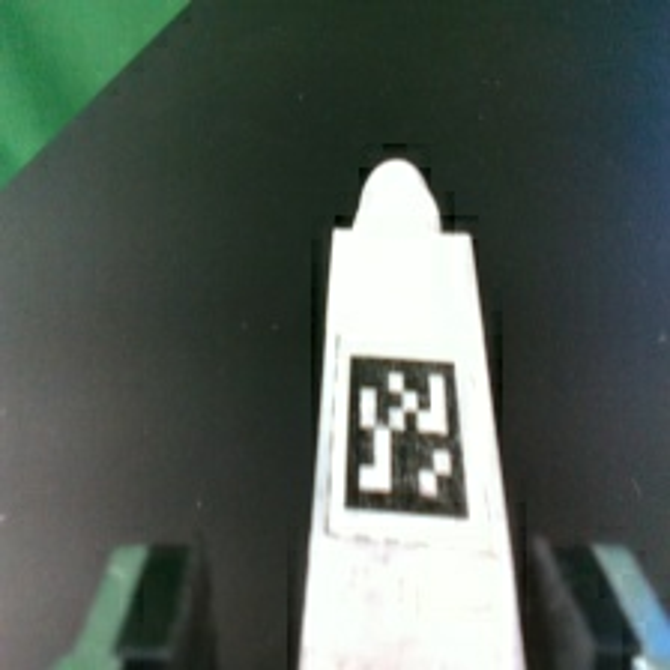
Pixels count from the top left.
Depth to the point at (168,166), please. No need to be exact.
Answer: Around 18 centimetres.
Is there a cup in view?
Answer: No, there's no cup.
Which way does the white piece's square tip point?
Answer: The tip is rounded, not square, and it points towards the top of the photo.
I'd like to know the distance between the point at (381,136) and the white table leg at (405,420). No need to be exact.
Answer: Around 12 centimetres.
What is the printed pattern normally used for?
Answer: It's a marker that lets a camera identify and track the object it's on.
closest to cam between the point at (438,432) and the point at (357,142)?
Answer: The point at (438,432).
